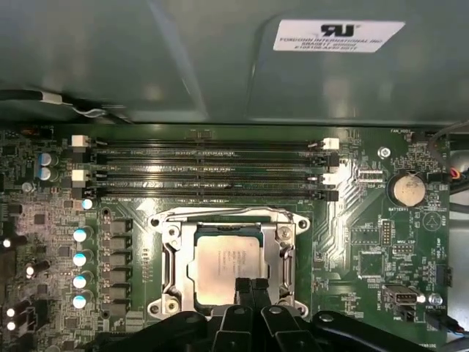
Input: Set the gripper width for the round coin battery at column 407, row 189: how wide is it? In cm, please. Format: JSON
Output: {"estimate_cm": 2.2}
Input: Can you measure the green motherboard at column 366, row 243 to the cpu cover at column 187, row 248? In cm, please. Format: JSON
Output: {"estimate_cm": 11.4}
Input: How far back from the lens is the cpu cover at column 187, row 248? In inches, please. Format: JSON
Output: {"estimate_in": 7.1}
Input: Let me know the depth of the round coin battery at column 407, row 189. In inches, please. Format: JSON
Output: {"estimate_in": 7.1}
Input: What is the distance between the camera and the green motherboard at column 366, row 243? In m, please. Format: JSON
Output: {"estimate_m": 0.186}
